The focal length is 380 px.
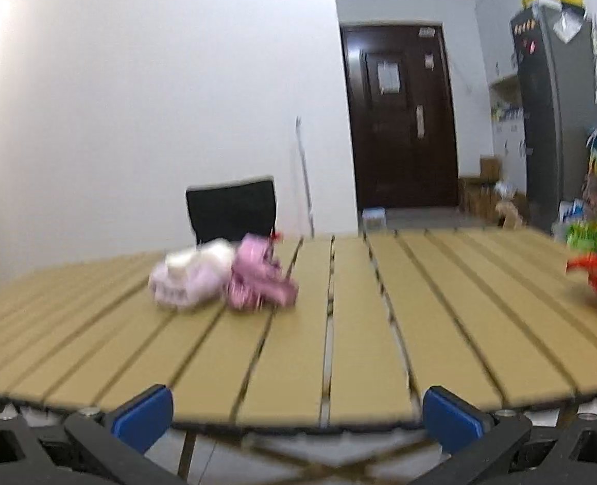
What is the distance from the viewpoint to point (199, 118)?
1916 millimetres

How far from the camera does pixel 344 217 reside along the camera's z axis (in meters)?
1.949

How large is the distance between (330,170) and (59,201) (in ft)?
5.518

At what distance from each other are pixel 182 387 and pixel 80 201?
2234 millimetres

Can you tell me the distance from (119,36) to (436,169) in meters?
3.393

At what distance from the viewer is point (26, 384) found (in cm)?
27.9

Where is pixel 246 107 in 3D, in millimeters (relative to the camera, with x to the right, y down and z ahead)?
(-264, -701, 1884)

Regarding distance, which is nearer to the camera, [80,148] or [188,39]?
[188,39]

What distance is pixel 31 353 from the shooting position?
0.345 metres

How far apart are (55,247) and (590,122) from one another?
3777 millimetres

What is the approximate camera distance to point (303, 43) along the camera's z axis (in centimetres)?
178.3

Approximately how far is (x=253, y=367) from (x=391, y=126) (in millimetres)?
4106

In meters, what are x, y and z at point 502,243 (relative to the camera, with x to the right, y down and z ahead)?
(0.351, -0.008, 0.596)

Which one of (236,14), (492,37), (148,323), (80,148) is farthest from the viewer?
(492,37)

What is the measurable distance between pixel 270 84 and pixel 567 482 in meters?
2.003

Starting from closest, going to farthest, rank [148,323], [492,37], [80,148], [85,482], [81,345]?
[85,482]
[81,345]
[148,323]
[80,148]
[492,37]

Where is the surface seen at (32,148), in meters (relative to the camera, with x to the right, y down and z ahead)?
(-1.743, -0.697, 2.040)

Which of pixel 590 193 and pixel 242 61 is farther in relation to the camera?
pixel 590 193

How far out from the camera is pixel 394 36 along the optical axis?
149.16 inches

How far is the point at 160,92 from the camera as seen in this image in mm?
1901

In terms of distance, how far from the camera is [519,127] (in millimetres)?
3163

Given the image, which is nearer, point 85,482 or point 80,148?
point 85,482

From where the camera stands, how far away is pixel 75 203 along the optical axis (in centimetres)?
208.5
